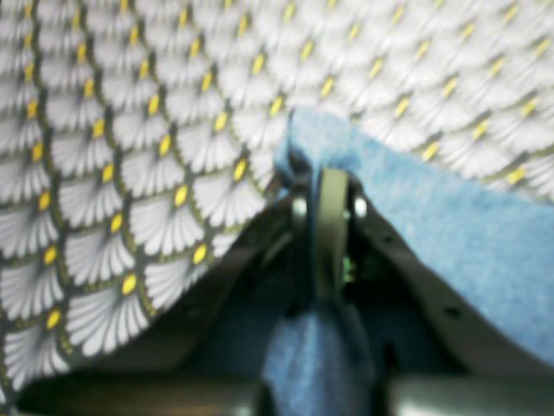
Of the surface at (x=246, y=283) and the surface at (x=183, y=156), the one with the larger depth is the surface at (x=183, y=156).
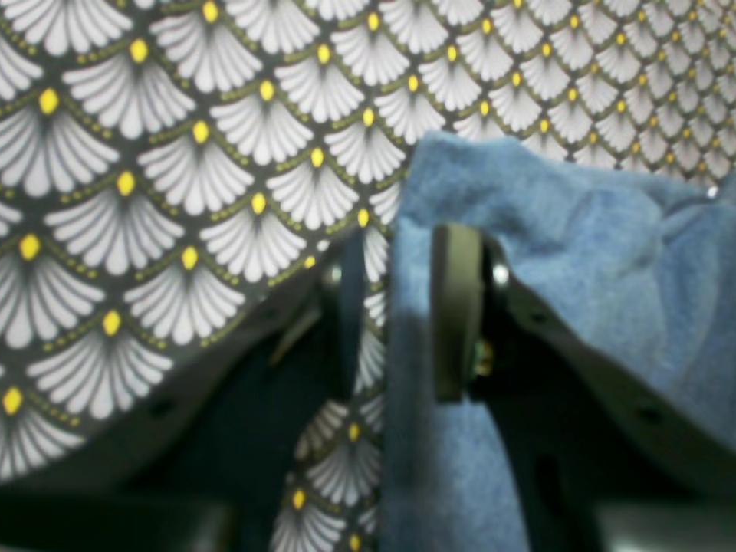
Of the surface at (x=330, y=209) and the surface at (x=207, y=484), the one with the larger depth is the surface at (x=330, y=209).
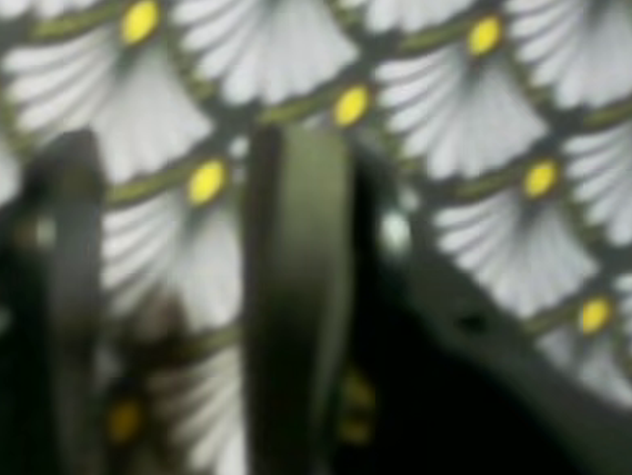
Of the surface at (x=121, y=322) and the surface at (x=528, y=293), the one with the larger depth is the surface at (x=528, y=293).
